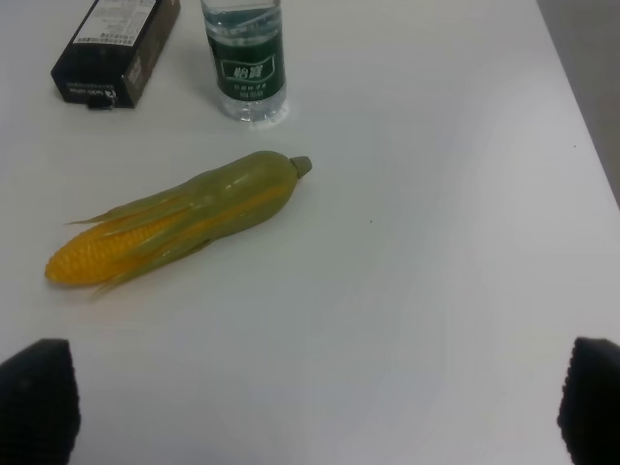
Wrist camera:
Query: Please determine how far apart the surface at (273, 266) and the surface at (83, 229) are. [millimeters] Answer in a sentence.
Result: I'd say 147 millimetres.
Query: How much distance separates the camera from the surface at (466, 179)? [millimeters] Tell me briefly.
Result: Roughly 478 millimetres.
Query: Which is farther out, the surface at (269, 259) or the surface at (148, 145)? Answer in a sentence.
Result: It's the surface at (148, 145).
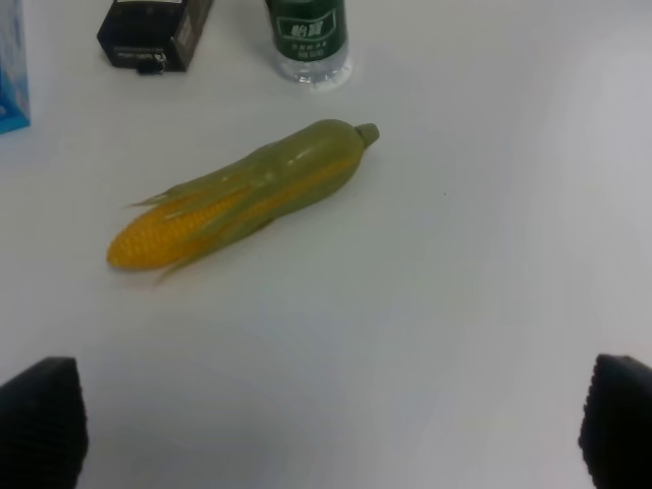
Query: Please determine how far apart the surface at (429, 22) and the surface at (267, 243) are. [millimeters] Answer in a sentence.
Result: I'd say 245 millimetres.
Query: How much distance separates the camera from the surface at (594, 34)? [millimeters] Tell me briefly.
Result: Roughly 504 millimetres.
Query: Which is farther out, the surface at (267, 243) or the surface at (489, 437)? Answer in a sentence.
Result: It's the surface at (267, 243).
